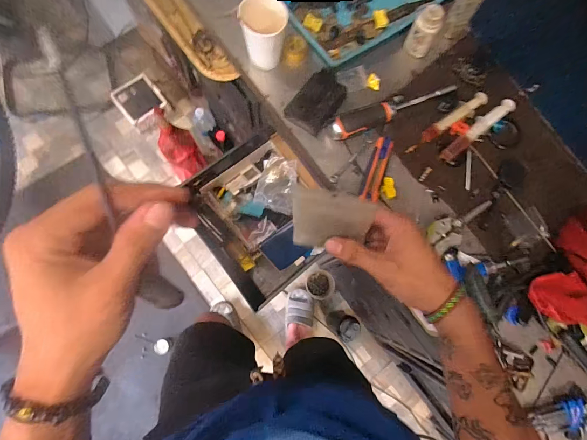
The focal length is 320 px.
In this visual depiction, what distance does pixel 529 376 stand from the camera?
0.488 meters

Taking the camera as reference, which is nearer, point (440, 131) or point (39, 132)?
point (440, 131)

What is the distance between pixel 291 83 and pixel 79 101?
1359 millimetres

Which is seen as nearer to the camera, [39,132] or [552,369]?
[552,369]

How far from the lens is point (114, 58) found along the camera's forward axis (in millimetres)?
1507

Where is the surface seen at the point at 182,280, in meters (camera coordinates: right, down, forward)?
(-0.463, 0.262, 1.403)

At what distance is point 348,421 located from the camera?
38.6 cm

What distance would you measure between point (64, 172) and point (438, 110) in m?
1.577

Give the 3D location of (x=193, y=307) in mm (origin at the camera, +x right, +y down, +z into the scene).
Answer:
(-416, 373, 1389)

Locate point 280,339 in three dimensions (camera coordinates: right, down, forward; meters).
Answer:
(-0.050, 0.501, 1.332)

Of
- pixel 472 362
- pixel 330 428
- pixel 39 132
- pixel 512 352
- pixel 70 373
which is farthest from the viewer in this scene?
pixel 39 132

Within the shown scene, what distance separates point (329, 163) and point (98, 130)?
1.333 metres

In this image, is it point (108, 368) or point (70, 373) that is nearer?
point (70, 373)

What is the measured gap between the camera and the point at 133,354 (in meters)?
1.294

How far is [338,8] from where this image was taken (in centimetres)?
60.8

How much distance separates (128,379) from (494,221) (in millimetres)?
1381

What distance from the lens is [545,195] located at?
551 millimetres

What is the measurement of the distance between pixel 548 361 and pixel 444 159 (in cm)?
39.7

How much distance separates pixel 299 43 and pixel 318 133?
0.542 feet

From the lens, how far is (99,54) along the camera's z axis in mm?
1479

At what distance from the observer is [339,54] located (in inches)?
23.17

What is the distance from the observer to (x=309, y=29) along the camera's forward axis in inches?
23.50

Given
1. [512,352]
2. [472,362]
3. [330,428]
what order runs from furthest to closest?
1. [512,352]
2. [330,428]
3. [472,362]
